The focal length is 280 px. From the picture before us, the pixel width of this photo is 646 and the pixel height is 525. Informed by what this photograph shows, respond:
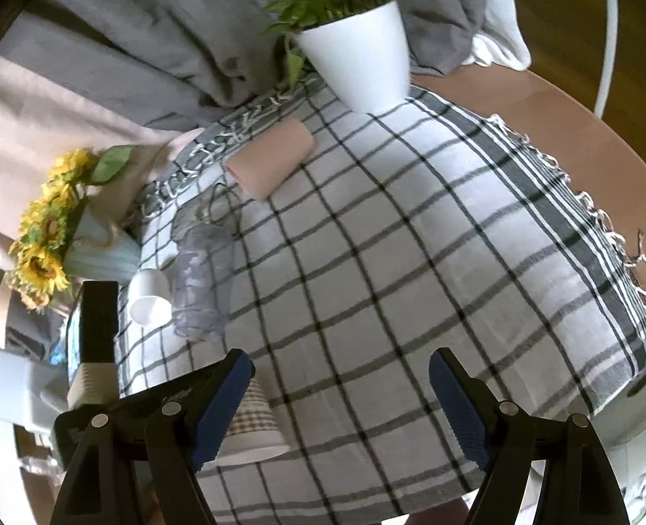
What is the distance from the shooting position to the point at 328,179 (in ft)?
1.068

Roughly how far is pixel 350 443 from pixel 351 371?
0.064m

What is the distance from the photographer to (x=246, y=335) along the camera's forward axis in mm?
281

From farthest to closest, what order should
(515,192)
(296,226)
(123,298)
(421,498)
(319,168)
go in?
(123,298)
(319,168)
(296,226)
(515,192)
(421,498)

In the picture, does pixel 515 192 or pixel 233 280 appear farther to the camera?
pixel 233 280

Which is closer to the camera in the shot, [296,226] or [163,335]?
[296,226]

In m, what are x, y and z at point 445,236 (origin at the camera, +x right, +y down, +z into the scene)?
(0.111, -0.025, 0.233)

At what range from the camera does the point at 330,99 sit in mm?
405

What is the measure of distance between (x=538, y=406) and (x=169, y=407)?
23.2cm

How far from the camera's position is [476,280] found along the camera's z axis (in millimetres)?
205

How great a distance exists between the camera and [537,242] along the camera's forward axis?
0.191 meters

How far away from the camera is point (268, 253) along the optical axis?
0.314 m

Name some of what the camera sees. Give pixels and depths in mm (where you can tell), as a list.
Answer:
- white plant pot [362,54]: 258 mm
- sunflower vase [65,243]

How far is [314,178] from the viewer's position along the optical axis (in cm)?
33.6

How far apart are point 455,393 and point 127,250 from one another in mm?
562

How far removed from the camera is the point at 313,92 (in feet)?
1.399

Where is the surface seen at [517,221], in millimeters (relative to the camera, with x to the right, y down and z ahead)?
(176, -40, 206)

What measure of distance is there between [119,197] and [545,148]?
727 millimetres
